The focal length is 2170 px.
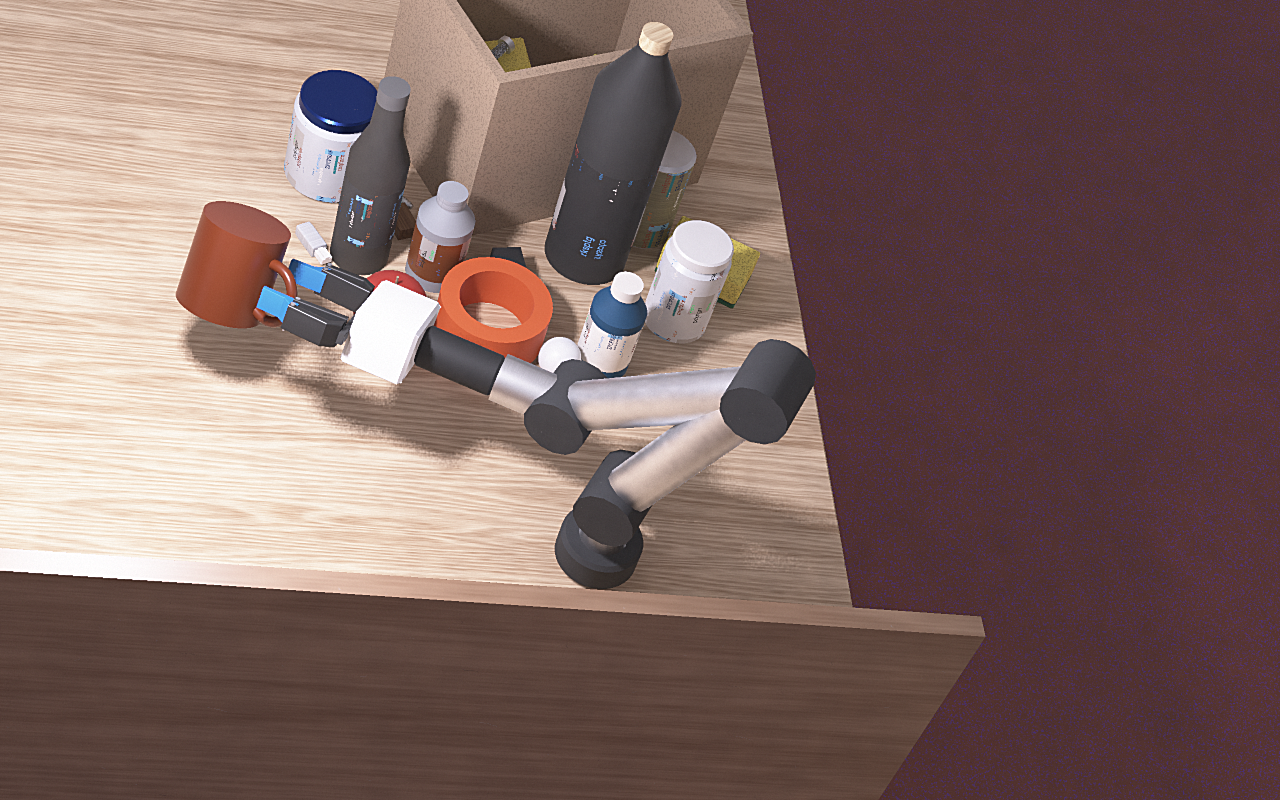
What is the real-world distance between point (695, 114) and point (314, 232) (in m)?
0.42

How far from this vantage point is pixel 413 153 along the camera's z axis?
7.573 ft

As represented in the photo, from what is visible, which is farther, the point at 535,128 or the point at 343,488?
the point at 535,128

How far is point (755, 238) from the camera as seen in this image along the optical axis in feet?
7.79

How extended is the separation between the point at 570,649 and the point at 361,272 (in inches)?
23.31

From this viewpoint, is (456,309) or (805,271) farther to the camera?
(805,271)

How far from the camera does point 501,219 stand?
2.28m

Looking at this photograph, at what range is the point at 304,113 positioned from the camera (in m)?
2.18

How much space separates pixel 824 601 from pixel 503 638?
444mm

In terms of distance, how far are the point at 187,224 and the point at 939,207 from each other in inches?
61.99

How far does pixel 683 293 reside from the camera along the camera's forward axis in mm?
2183

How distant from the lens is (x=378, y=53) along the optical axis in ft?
7.92

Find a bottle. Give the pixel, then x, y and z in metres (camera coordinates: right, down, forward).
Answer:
[615,161], at (-0.024, -0.234, 2.134)

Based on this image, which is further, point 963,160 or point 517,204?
point 963,160

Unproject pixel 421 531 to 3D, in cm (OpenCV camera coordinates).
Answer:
(-20.3, 12.2, 201.4)

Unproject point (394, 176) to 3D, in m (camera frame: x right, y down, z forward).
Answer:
(-0.237, -0.216, 2.100)

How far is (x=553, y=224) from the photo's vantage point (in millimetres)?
2250

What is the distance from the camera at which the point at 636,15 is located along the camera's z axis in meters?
2.41
